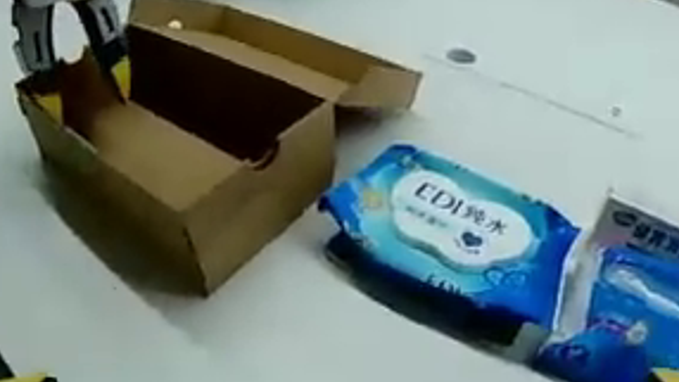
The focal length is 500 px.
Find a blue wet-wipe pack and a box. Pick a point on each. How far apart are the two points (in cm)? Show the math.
Blue wet-wipe pack: at (442, 238), depth ≈ 34.2 cm
Box: at (214, 155), depth ≈ 47.0 cm
Gap in the image plane ≈ 20.2 cm
Depth gap = 47.0 - 34.2 = 12.8 cm
Straight-line distance = √(gap in the image plane² + depth gap²) = √(20.2² + 12.8²) = 23.9 cm
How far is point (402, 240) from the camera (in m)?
0.346
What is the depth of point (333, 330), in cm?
33.0
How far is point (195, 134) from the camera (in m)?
0.495
